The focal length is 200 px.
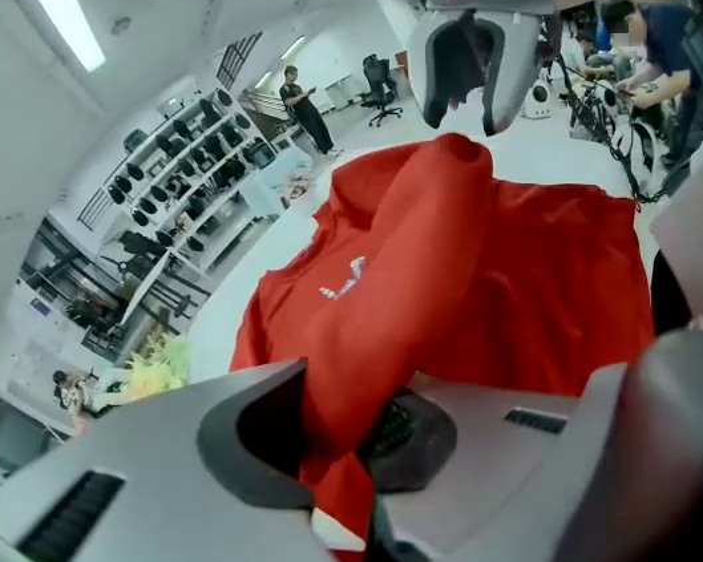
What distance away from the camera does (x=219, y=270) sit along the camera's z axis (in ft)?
8.07

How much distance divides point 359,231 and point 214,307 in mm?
334

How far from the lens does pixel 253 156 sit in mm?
1780

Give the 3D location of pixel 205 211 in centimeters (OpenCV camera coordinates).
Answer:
(-199.9, -92.6, 222.1)

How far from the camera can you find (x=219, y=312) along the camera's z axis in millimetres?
346

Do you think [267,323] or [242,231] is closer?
[267,323]

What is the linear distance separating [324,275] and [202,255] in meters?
3.32

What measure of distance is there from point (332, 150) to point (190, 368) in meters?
3.57

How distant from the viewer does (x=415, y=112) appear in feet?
8.79

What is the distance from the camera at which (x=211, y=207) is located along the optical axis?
7.221 ft

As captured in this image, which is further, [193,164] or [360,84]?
[360,84]

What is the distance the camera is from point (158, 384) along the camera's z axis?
208 mm

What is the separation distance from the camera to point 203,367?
277 mm

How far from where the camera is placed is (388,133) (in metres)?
2.56

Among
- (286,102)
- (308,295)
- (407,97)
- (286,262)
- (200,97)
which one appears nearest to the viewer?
(308,295)

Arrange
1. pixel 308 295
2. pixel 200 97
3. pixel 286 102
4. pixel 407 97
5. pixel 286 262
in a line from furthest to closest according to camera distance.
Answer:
1. pixel 407 97
2. pixel 286 102
3. pixel 200 97
4. pixel 286 262
5. pixel 308 295

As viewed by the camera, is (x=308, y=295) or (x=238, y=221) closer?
(x=308, y=295)

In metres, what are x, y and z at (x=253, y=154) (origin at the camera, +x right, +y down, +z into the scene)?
(-1.052, -1.375, 1.766)

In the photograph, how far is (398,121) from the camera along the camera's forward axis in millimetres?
2701

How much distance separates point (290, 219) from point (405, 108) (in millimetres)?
4191

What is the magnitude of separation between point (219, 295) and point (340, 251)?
30.1cm

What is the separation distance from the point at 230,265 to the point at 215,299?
2402 millimetres

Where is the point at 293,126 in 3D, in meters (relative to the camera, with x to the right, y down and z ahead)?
(-0.858, -2.391, 2.491)
